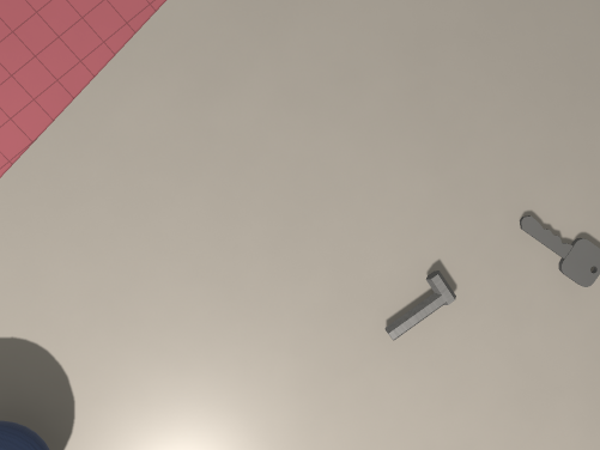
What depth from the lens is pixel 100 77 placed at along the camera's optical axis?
0.289 metres

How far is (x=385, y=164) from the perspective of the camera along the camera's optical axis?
303 millimetres

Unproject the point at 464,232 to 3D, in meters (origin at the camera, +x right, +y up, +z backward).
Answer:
(0.086, -0.004, -0.310)

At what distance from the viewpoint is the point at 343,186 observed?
0.994 feet

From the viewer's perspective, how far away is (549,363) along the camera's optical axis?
12.75 inches

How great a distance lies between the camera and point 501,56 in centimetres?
29.8

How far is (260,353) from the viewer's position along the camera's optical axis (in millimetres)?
313

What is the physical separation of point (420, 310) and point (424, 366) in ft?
0.113

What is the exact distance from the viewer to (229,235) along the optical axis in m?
0.303

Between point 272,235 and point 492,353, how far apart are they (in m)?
0.136

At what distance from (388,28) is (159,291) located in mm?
172

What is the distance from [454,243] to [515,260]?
0.036 meters

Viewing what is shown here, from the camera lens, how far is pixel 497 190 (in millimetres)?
308

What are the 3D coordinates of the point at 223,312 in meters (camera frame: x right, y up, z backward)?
(-0.038, -0.044, -0.308)
